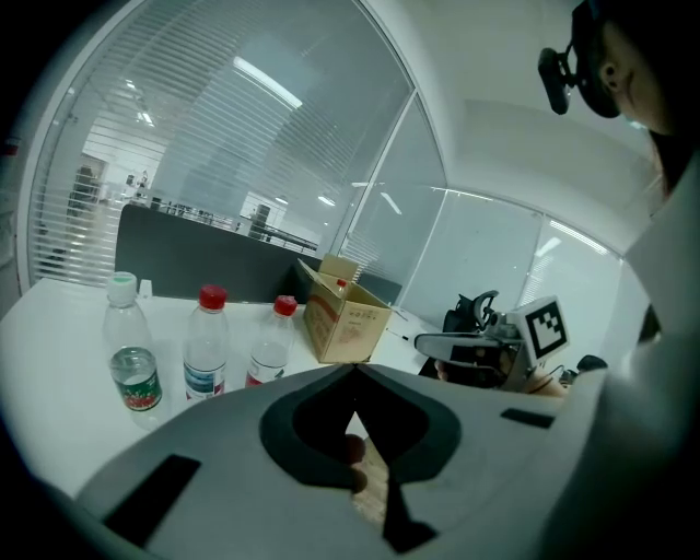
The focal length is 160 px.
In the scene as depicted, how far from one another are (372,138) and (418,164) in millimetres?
599

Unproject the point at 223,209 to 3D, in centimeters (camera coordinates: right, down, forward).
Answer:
(-44.0, -24.2, 45.0)

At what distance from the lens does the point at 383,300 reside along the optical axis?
1487 millimetres

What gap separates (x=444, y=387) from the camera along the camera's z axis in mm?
65

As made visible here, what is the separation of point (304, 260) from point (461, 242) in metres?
1.730

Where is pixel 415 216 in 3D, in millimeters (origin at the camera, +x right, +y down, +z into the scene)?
(558, -585, 1384)

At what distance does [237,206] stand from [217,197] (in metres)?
0.078

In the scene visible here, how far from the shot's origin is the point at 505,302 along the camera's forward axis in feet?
4.299

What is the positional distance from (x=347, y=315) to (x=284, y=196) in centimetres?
52.2

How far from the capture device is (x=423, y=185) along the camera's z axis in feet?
4.264

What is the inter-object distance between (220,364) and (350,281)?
625mm

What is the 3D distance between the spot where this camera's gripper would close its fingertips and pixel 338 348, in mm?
393

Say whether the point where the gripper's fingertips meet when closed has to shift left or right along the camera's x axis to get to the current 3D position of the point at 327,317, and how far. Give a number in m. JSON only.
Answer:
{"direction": "left", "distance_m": 0.083}

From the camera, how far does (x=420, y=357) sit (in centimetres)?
78.4

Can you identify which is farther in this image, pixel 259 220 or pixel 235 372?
pixel 259 220

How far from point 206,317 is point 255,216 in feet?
1.711

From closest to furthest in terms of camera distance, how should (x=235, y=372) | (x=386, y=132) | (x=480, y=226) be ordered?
(x=235, y=372)
(x=386, y=132)
(x=480, y=226)

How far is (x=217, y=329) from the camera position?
0.532ft

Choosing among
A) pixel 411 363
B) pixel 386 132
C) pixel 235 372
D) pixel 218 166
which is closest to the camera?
pixel 235 372

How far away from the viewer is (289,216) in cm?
63.7

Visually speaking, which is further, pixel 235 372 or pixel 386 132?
pixel 386 132

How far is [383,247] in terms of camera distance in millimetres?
1201

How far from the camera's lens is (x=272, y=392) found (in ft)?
0.203

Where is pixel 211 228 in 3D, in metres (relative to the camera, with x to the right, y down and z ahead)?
(-0.425, -0.158, 0.393)

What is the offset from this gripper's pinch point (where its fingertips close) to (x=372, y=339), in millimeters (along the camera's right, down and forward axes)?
(55, 141, 412)

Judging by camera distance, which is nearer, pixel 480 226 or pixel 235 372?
pixel 235 372

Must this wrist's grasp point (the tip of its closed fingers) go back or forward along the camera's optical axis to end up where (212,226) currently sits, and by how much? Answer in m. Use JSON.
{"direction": "forward", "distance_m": 0.284}
